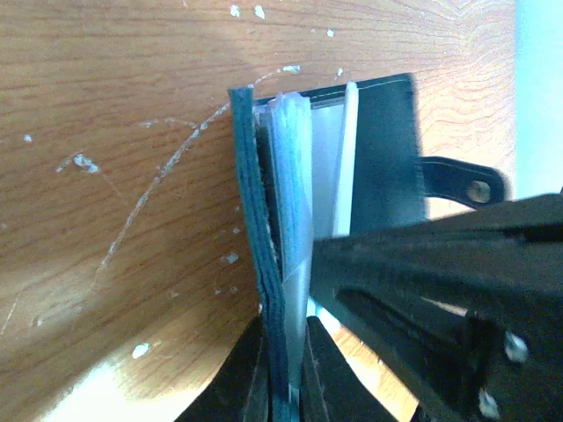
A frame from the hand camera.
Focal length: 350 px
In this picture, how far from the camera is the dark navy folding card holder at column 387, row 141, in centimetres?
18.9 centimetres.

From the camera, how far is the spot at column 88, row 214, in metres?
0.089 metres.

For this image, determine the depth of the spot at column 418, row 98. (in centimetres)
23.3 centimetres.

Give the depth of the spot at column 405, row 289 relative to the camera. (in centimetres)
9.1 centimetres.

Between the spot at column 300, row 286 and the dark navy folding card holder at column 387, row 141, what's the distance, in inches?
5.0 inches.

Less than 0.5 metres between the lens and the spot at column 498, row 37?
Yes.

